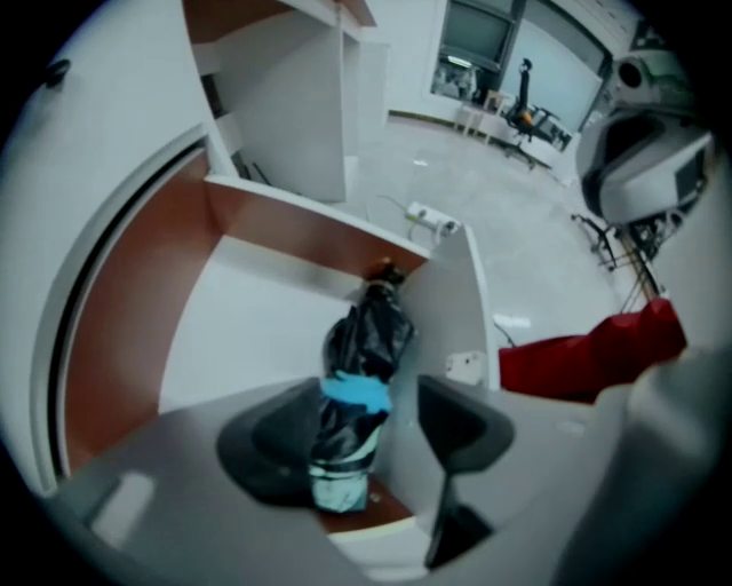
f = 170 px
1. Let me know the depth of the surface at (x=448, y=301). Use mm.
Maybe 152 mm.
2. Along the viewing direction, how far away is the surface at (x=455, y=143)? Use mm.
1300 mm from the camera.
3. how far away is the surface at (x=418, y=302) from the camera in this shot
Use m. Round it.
That's 0.20 m.
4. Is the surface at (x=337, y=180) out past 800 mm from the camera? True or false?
False
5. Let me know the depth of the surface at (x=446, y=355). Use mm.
135 mm.
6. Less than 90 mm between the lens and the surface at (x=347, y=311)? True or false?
False
